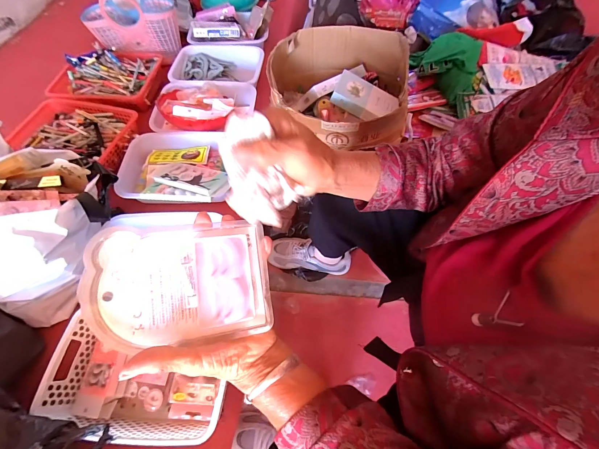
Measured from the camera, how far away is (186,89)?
0.840 meters

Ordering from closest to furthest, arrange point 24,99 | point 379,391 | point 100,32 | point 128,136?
point 379,391 → point 128,136 → point 100,32 → point 24,99

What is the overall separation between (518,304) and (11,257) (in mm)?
711

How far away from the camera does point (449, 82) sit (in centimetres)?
92.6

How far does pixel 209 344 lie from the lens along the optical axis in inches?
9.03

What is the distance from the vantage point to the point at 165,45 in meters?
0.957

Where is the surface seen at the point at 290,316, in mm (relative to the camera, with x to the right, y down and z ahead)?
(-24, 254, 752)

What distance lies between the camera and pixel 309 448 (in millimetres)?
215

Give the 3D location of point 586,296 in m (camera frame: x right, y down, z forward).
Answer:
(0.177, 0.045, 0.168)

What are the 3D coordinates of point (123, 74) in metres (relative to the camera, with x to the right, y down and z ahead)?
(-0.580, -0.495, 0.895)

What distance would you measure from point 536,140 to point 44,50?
5.835ft

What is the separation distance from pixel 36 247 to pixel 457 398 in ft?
2.115

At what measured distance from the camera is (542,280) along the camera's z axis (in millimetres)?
194

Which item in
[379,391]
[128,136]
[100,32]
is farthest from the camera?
[100,32]

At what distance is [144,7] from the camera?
0.942 meters

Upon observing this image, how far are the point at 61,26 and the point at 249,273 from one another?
5.599ft

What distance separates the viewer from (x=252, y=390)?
9.50 inches

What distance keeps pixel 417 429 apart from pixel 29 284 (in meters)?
0.679

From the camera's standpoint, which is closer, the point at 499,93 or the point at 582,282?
the point at 582,282

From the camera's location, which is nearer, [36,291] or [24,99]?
[36,291]

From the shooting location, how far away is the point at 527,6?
4.057ft

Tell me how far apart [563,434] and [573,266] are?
0.345 ft
